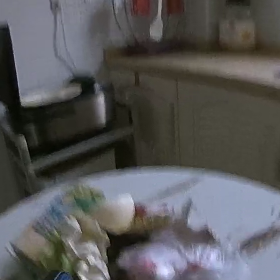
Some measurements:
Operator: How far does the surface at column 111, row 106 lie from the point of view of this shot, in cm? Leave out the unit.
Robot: 108.4
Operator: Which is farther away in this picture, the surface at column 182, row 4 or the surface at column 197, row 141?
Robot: surface at column 182, row 4
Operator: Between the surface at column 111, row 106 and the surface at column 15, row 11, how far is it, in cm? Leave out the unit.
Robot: 55.7
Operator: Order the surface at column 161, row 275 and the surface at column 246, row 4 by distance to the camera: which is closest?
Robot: surface at column 161, row 275
